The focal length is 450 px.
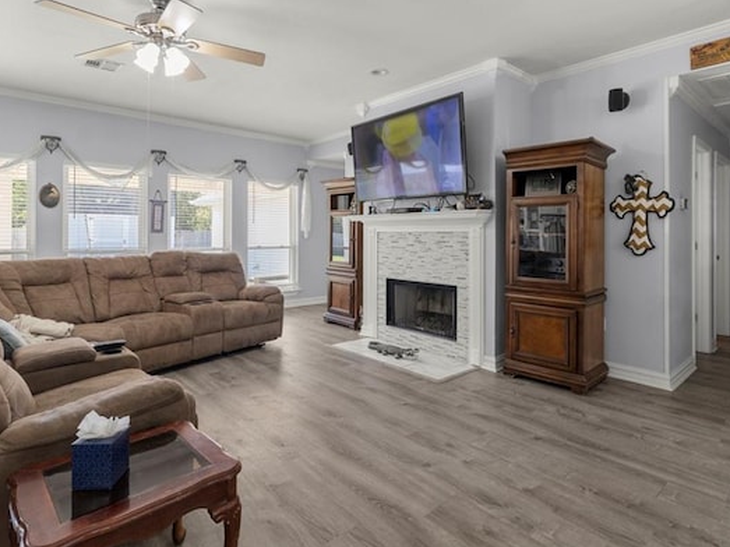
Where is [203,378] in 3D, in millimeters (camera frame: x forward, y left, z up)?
(3989, 1399, -910)

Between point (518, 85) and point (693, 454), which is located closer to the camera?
point (693, 454)

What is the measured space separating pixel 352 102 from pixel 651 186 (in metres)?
3.33

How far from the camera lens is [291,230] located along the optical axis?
25.4 ft

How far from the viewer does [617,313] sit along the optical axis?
3904mm

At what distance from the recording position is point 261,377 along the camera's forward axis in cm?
401

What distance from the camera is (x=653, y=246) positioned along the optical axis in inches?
144

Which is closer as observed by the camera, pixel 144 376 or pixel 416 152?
pixel 144 376

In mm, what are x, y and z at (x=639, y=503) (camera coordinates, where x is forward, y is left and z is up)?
(2113, -1292, -1076)

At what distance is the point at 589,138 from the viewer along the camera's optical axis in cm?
342

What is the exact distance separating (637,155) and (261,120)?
15.4ft

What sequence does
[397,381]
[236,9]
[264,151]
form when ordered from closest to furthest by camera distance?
[236,9], [397,381], [264,151]

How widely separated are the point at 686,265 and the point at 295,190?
5667 millimetres

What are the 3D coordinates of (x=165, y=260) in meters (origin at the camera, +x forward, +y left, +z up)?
(4.93, 2.14, 0.15)

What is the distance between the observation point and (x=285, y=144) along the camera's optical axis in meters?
7.50

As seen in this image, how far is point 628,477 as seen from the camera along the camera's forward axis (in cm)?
233

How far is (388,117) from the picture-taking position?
4.63 meters

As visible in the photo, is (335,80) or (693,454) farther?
(335,80)

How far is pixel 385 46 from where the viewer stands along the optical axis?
376cm

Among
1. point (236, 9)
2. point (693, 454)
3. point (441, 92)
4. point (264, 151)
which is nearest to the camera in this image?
point (693, 454)

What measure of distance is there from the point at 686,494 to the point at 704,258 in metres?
3.48

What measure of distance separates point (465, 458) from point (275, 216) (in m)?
5.76

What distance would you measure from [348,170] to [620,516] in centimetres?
537
